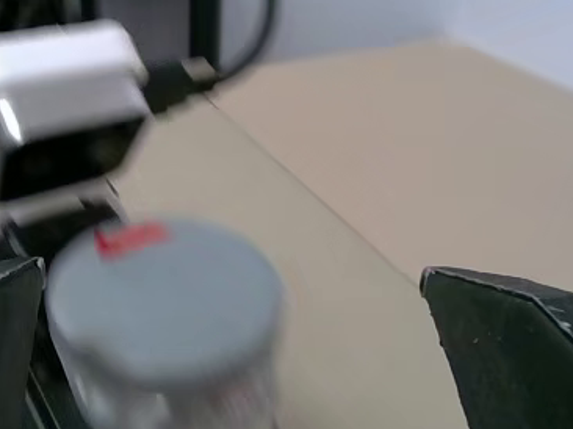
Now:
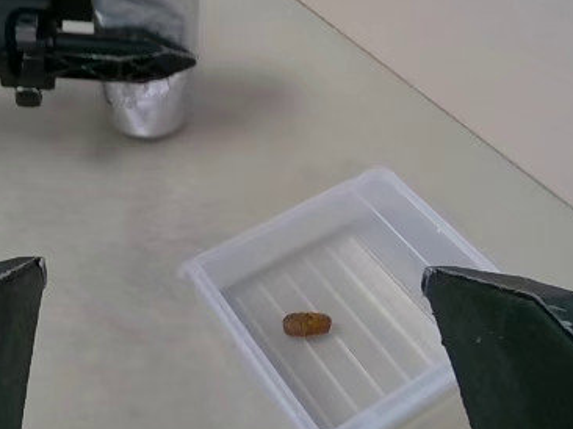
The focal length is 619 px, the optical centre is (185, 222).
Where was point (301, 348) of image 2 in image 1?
out of view
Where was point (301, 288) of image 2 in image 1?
out of view
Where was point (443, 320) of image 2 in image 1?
on the gripper
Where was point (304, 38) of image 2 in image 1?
hidden
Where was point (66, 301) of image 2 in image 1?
out of view
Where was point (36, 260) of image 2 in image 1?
on the gripper
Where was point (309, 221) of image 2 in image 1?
out of view
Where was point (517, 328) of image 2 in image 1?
on the gripper
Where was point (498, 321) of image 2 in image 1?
on the gripper
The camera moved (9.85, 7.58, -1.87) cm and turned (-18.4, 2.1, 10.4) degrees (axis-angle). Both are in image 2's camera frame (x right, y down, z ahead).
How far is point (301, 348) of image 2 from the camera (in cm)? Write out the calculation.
In image 1: out of view, so can't triangulate
Estimated depth ≈ 27.0 cm
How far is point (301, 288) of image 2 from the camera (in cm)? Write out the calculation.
In image 1: out of view, so can't triangulate
Estimated depth ≈ 28.7 cm
